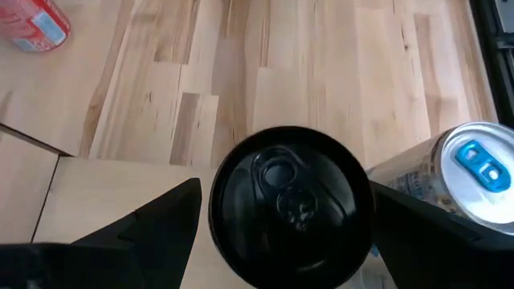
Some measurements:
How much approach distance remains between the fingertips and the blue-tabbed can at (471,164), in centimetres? 1.2 centimetres
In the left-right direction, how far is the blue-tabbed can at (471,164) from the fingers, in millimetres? right by 85 millimetres
